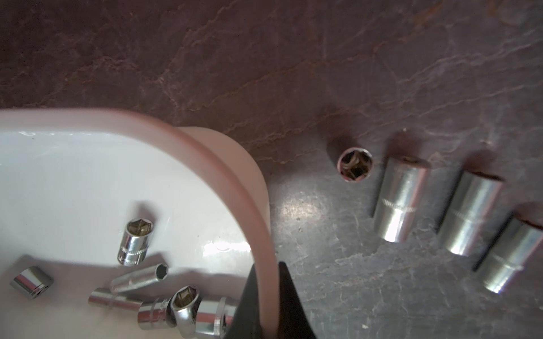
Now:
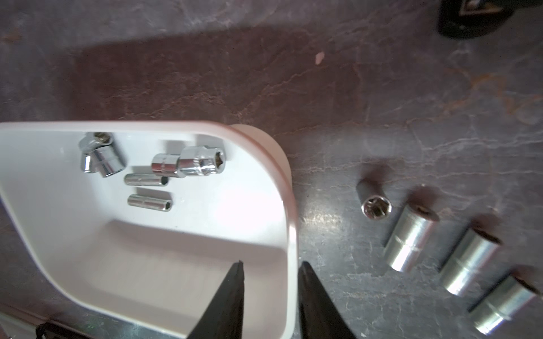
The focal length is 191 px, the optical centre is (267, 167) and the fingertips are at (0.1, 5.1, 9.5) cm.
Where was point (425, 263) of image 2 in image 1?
[420, 226]
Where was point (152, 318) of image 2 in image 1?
out of view
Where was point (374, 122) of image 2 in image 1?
[335, 57]
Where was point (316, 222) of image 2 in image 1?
[287, 204]
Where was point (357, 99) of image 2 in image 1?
[309, 28]
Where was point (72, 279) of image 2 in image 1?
out of view
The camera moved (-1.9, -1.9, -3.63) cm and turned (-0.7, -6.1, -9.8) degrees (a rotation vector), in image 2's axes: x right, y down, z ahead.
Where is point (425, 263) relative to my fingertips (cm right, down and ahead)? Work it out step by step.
Match in image 1: (420, 226)
Lens distortion: small
Without the rotation = (420, 226) rotated by (0.7, 6.1, 9.8) degrees = (442, 258)
Shift in x = 442 - 425 = 17 px
Pixels from centre = 442 - 267 = 175 px
Depth = (focal length * move right - pixels from centre * move ahead) / shift = (191 * (-1.9) - 175 * (-3.63)) / 17 = (-362.9 - (-635.25)) / 17 = 272.35 / 17 = 16.0 cm
Right of the camera: about 13.3 cm
Down from the camera: about 7.6 cm
Offset = (right, down, depth) - fingertips = (13.3, 7.6, 16.0) - (0.1, 5.1, 9.5) = (13.2, 2.5, 6.5) cm
Would closing now pinch that exact spot? no
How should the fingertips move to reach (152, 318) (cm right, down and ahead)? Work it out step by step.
Match in image 1: out of view, so can't triangulate
Depth by eye: about 16.5 cm
Right of the camera: about -10.1 cm
Down from the camera: about 12.3 cm
Offset = (right, down, depth) - fingertips = (-10.1, 12.3, 16.5) - (0.1, 5.1, 9.5) = (-10.2, 7.2, 7.0) cm
Would closing now pinch that exact spot? no
